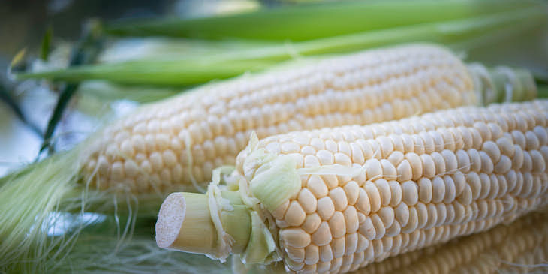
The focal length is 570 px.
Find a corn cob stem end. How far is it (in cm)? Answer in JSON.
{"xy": [186, 224], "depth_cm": 19.2}
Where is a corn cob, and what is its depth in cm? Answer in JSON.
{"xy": [285, 109], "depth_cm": 26.5}
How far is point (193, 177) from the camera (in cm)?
25.5
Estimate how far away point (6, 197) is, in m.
0.24
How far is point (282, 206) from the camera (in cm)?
18.8
